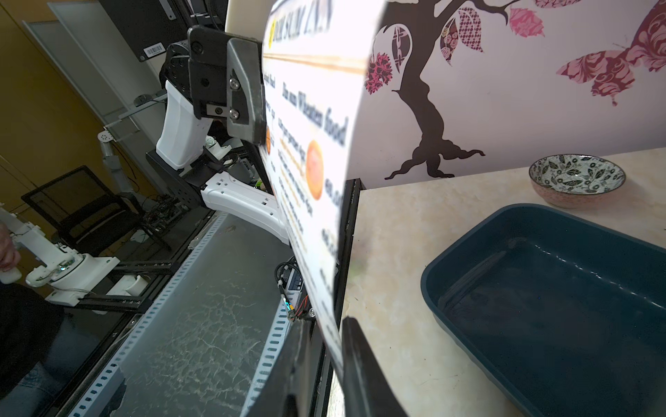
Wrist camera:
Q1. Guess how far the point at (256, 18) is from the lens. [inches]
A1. 6.8 in.

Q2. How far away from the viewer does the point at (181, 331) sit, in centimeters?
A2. 50.1 cm.

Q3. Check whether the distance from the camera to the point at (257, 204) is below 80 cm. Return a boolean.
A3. True

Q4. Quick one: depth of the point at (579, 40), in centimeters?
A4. 42.9 cm.

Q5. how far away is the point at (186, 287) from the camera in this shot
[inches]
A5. 23.7 in.

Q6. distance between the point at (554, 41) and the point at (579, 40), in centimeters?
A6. 3.8 cm.

